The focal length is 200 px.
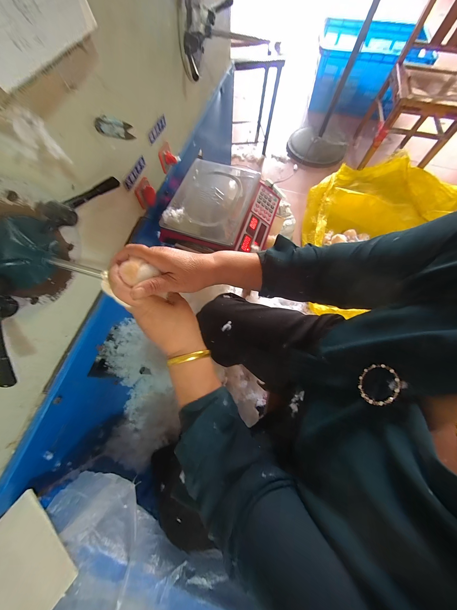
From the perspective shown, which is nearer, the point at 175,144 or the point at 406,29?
the point at 175,144

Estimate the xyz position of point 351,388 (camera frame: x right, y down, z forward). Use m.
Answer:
(0.124, 0.084, 0.204)

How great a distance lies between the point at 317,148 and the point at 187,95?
1.215 m

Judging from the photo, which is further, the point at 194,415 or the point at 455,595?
the point at 194,415

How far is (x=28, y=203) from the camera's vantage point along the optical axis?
11.50 inches

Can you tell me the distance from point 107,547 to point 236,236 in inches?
28.11

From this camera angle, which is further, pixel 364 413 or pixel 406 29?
pixel 406 29

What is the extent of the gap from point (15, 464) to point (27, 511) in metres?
0.087

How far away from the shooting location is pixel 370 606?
4.73 inches

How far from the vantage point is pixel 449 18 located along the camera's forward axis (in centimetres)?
113.9

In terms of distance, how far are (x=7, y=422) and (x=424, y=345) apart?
60.8 centimetres

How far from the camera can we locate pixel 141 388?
75.0cm

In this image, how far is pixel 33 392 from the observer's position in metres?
0.390

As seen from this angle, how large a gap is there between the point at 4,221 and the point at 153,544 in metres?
0.595

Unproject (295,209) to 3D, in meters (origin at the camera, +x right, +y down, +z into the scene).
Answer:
(0.431, -0.615, 1.306)

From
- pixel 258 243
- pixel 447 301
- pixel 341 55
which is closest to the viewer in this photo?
pixel 447 301

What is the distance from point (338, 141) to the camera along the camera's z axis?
1.471 m

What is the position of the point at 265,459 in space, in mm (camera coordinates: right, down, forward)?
(44, 188, 246)

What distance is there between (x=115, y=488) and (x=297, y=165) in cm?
181.1

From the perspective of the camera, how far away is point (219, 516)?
0.213m

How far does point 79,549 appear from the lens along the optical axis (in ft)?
1.194

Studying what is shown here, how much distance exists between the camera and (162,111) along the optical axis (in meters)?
0.567

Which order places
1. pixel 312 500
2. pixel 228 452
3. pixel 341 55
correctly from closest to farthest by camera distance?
pixel 312 500 < pixel 228 452 < pixel 341 55
